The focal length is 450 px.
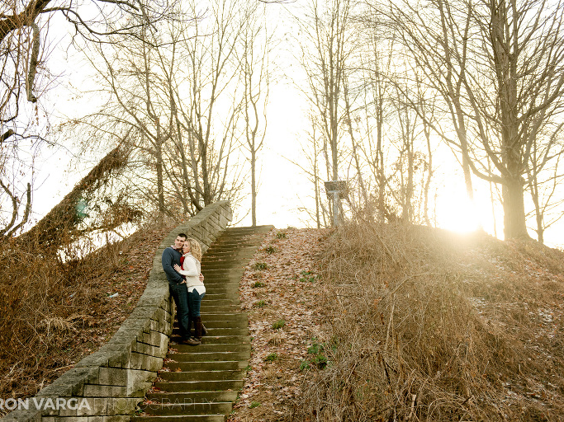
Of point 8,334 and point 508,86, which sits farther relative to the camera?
point 508,86

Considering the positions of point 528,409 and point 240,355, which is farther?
point 240,355

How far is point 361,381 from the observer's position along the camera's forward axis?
5.52m

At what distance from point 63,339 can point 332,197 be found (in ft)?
32.6

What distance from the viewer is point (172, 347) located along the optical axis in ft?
26.3

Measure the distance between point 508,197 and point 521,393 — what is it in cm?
798

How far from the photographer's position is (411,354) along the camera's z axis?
622 cm

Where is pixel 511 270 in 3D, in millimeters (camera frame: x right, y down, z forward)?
(5313, 1387, 10559)

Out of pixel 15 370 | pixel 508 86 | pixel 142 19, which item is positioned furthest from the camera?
pixel 508 86

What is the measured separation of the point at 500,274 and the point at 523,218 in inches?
139

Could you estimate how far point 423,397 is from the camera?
207 inches

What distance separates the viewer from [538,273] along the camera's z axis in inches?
411

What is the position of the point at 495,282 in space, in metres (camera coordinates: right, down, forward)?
(4.52, 1.52, 9.68)

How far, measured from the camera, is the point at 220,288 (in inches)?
409

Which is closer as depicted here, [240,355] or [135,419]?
[135,419]

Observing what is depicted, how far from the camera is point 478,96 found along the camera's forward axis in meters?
11.6

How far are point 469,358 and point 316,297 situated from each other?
3740 millimetres

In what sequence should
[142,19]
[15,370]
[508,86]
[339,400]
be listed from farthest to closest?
[508,86], [142,19], [15,370], [339,400]

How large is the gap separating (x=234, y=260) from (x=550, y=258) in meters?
8.01

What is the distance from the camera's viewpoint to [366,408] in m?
5.22

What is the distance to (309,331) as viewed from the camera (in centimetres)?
813

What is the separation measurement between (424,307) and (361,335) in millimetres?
1127

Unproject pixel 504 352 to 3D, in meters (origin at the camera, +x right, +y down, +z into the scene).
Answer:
(3.39, 2.16, 6.94)
